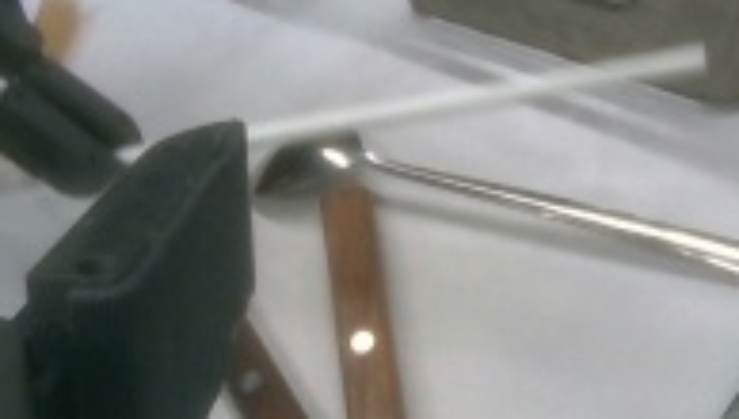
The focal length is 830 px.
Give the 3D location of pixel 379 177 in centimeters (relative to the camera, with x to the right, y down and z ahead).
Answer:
(0.4, -1.1, 28.2)

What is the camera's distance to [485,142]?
27.6cm

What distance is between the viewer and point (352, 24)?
1.149 ft

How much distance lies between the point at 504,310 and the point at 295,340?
0.061 m

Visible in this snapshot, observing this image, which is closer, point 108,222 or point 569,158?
point 108,222

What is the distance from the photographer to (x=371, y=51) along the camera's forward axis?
333mm

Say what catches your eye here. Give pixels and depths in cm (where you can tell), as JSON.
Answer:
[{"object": "forks", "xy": [363, 386], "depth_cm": 21.6}, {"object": "chopstick", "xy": [447, 104]}]

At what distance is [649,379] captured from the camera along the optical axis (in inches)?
8.02

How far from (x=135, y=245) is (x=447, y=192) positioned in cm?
19.8

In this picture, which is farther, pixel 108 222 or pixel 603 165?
pixel 603 165

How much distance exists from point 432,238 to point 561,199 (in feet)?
0.135

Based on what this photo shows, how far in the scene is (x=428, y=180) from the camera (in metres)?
0.268

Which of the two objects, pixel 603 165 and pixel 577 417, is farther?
pixel 603 165

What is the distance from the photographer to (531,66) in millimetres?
295

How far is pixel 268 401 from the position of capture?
8.75 inches

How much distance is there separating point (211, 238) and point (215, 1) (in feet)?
1.098

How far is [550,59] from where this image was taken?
0.962 ft

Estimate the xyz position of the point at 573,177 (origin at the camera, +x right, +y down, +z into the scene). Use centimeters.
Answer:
(6.3, -1.0, 25.4)
